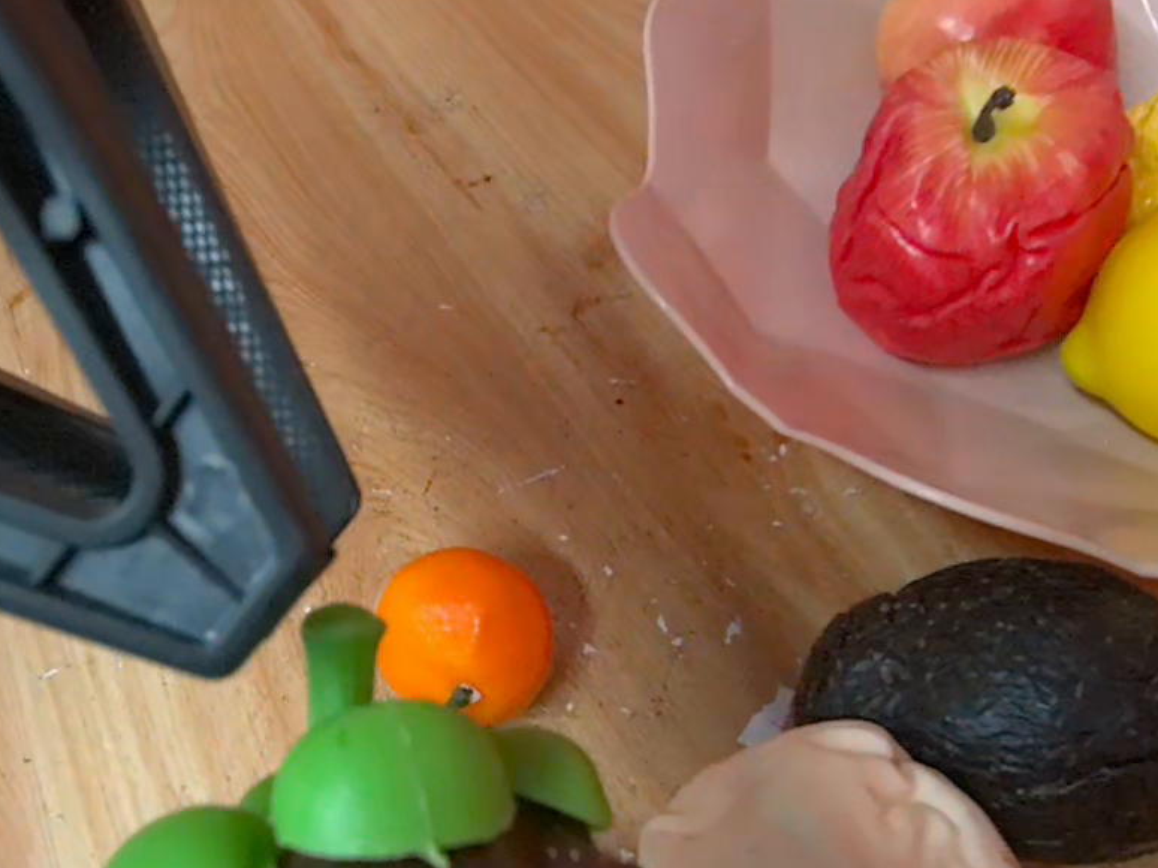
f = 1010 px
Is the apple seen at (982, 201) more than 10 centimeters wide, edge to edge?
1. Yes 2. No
2. No
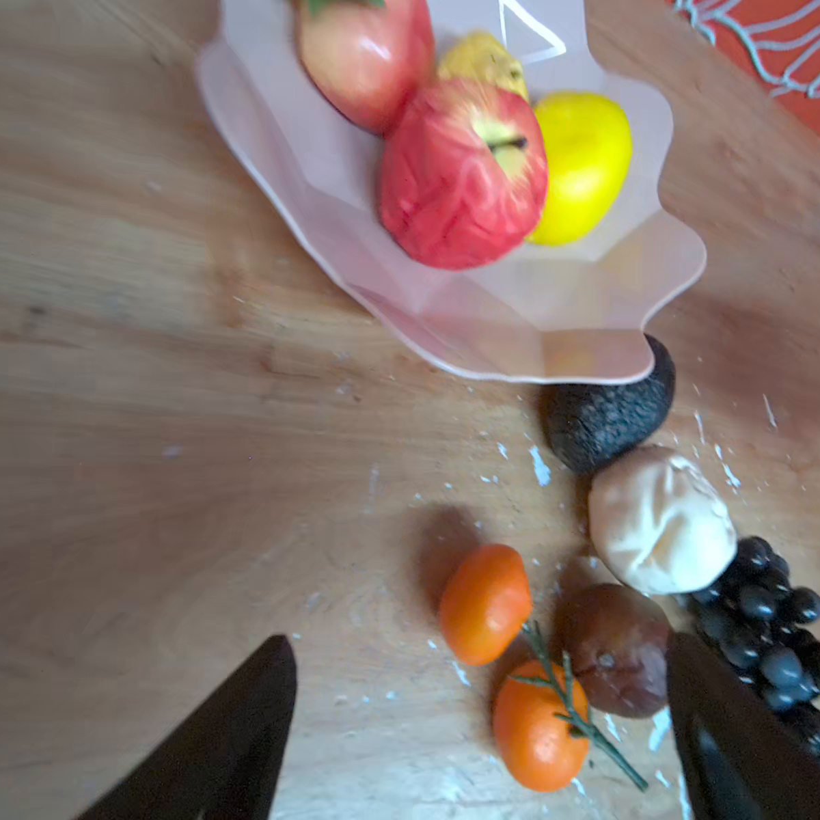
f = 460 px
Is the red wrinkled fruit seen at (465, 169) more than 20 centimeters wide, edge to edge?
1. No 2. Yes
1. No
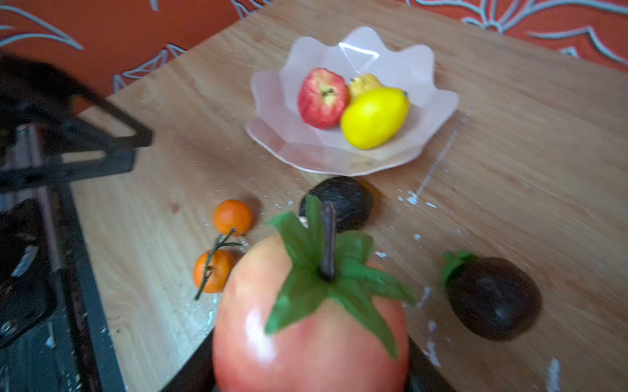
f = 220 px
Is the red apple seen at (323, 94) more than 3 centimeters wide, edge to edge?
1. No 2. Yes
2. Yes
